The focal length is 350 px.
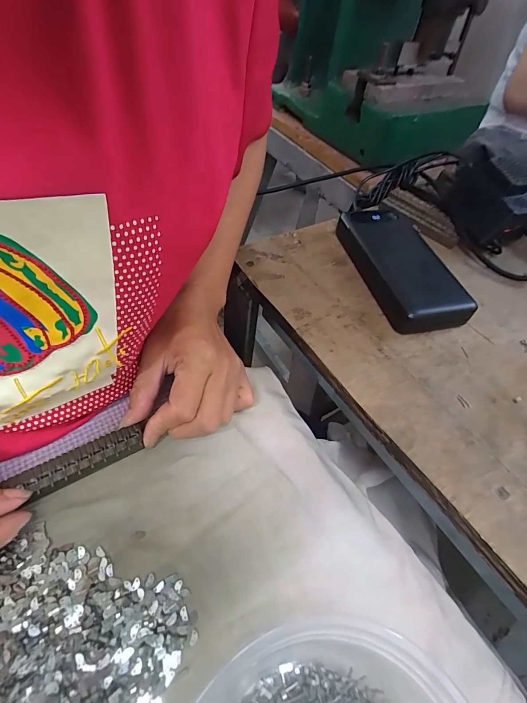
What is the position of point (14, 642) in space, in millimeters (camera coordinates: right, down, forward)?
(-123, 143, 172)

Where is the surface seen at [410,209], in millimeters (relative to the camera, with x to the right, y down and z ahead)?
(180, -173, 427)

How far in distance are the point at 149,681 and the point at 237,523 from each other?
84mm

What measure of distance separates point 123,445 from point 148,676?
0.12m

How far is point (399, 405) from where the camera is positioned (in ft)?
0.85

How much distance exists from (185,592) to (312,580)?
0.07m

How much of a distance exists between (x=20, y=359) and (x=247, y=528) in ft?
0.55

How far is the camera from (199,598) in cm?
19.8

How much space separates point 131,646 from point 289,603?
0.09 m

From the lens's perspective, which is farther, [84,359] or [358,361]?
[358,361]

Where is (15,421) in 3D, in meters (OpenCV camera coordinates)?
(-0.157, 0.044, 0.220)

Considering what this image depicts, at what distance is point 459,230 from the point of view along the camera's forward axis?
0.41 m

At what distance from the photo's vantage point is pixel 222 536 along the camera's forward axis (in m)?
0.22

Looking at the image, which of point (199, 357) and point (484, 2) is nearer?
point (199, 357)

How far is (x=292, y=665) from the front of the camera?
0.592 feet

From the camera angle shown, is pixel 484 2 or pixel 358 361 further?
pixel 484 2

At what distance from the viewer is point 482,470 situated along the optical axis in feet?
0.76

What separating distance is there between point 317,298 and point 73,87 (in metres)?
0.23

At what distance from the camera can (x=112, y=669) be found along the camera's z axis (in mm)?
171

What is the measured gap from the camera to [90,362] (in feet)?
0.67

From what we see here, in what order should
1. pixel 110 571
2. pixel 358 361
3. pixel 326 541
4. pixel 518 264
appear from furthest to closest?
pixel 518 264
pixel 358 361
pixel 326 541
pixel 110 571

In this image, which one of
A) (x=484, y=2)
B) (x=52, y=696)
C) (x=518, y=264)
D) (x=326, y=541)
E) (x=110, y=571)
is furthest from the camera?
(x=484, y=2)

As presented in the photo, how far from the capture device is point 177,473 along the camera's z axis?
9.39 inches
